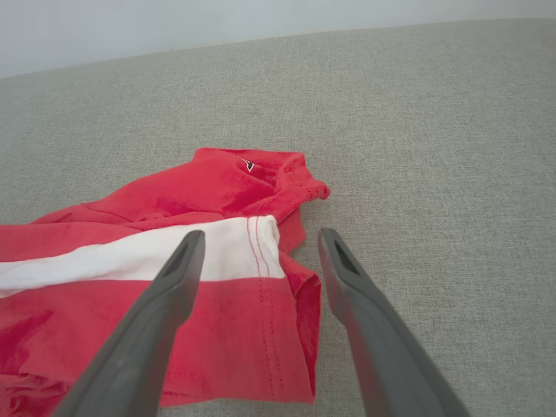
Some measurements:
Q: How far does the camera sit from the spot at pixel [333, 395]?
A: 15.8 cm
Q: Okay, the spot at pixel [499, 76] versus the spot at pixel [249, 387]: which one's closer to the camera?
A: The spot at pixel [249, 387]
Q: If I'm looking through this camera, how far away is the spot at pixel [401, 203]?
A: 20.7 cm
